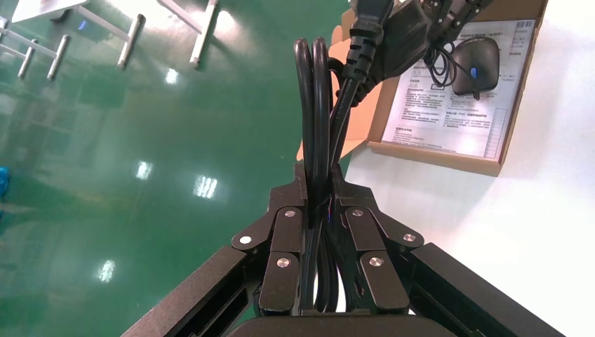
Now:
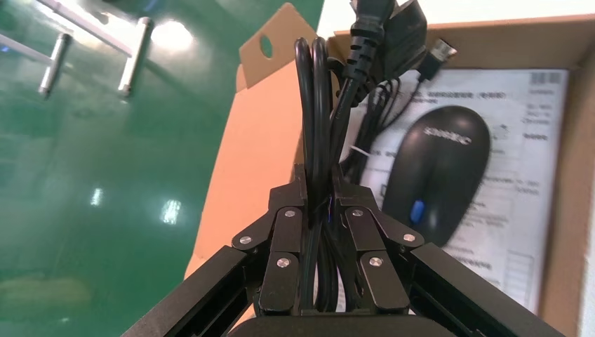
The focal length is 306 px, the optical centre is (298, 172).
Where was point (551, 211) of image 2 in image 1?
[518, 88]
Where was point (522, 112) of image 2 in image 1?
[510, 42]
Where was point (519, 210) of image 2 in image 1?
[502, 89]
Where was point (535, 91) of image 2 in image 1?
[518, 31]
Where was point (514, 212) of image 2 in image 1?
[500, 90]
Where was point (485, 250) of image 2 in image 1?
[484, 109]
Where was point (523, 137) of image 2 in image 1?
[509, 54]
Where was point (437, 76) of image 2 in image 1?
[466, 25]
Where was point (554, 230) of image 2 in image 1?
[517, 95]
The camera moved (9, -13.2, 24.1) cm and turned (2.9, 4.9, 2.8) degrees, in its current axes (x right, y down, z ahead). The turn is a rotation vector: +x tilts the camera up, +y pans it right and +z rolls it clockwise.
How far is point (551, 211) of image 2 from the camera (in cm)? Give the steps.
Same point in image 1: (518, 88)
Lens distortion: small
Without the rotation = (518, 88) rotated by (-2.9, -4.9, -2.8) degrees = (474, 99)
Disparity in y = 99 - 211 = -112 px
Pixels from centre = 99 - 172 = -73 px
Depth = (focal length * move down - pixels from centre * move ahead) / disparity = (306 * (-13.2) - (-73) * 24.1) / (-112) = (-4039.2 - (-1759.3)) / (-112) = -2279.9 / (-112) = 20.4 cm
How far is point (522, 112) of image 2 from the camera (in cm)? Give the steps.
Same point in image 1: (510, 42)
Lens distortion: small
Without the rotation = (510, 42) rotated by (-2.9, -4.9, -2.8) degrees = (464, 57)
Disparity in x = 464 - 522 = -58 px
Pixels from centre = 464 - 298 = 166 px
Depth = (focal length * move right - pixels from centre * move ahead) / disparity = (306 * 9 - 166 * 24.1) / (-58) = (2754 - 4000.6) / (-58) = -1246.6 / (-58) = 21.5 cm
